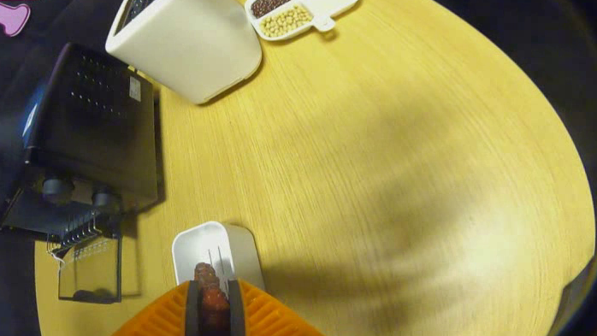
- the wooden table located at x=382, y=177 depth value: 0.224 meters
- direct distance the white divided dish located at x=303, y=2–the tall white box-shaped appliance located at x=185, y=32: 0.166 meters
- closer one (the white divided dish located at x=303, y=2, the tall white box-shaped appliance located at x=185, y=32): the tall white box-shaped appliance
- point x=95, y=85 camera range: 0.283 meters
